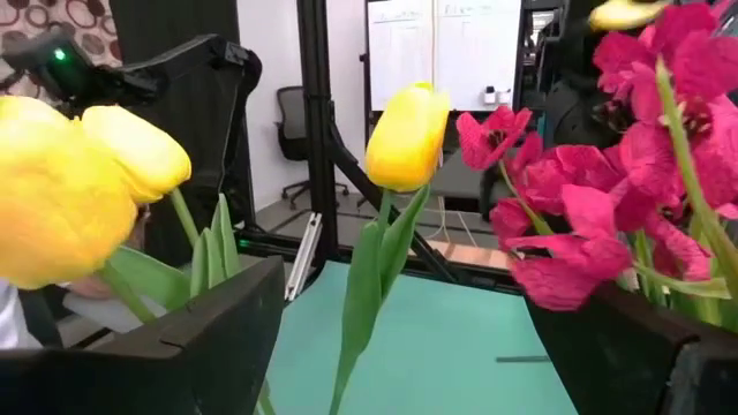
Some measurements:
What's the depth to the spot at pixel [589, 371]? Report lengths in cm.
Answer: 7.8 cm
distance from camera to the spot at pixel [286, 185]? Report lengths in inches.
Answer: 142.5 in
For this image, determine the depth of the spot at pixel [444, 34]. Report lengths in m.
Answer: 2.845 m
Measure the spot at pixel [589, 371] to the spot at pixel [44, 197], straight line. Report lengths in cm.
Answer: 12.9 cm
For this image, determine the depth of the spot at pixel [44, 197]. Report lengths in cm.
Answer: 8.7 cm
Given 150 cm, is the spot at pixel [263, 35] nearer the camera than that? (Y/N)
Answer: N
